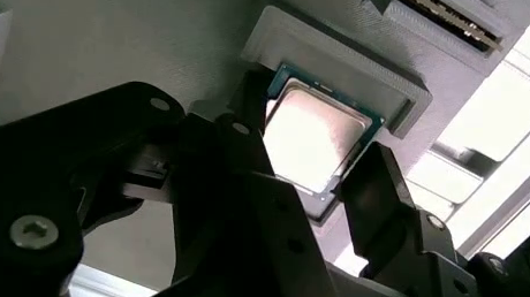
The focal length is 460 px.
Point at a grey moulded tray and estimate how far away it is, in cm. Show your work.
Pixel: (286, 37)
Edges: (254, 27), (422, 112)
Apparent size = √((422 − 254)² + (112 − 27)²) = 188 px
Actual size ≈ 5.8 cm
Distance = focal length × actual size ÷ apparent size = 460 × 5.8 ÷ 188 = 14.2 cm
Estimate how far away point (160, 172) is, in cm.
11.5
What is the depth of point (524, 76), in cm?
15.5
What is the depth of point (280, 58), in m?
0.14
